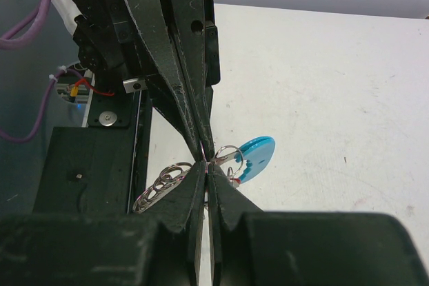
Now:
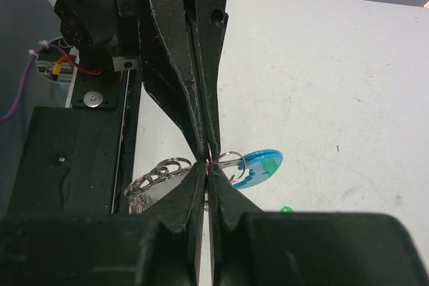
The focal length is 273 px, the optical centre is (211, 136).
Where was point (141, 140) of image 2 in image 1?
[153, 156]
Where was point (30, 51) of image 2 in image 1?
[50, 76]
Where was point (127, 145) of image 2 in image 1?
[140, 161]
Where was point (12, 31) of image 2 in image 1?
[34, 58]
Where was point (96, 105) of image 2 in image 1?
[111, 124]
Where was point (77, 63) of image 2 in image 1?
[93, 85]
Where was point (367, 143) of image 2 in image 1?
[375, 154]
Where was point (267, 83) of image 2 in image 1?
[273, 98]
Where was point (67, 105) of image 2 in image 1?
[83, 125]
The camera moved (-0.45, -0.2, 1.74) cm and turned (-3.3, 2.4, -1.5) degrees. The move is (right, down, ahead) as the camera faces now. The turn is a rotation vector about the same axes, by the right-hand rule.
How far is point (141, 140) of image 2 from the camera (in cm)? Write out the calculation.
Match in image 1: (153, 156)
Lens distortion: small
Corrected for the turn = (153, 156) rotated by (3.3, -2.4, 1.5) degrees = (141, 139)
Shift in y = 139 - 140 = -1 px, too small to triangulate
Depth ≈ 43.1 cm
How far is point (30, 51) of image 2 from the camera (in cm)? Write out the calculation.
Match in image 1: (50, 76)
Lens distortion: small
Corrected for the turn = (50, 76) rotated by (3.3, -2.4, 1.5) degrees = (33, 53)
Shift in x = 33 - 30 = 3 px, too small to triangulate
Depth ≈ 44.6 cm
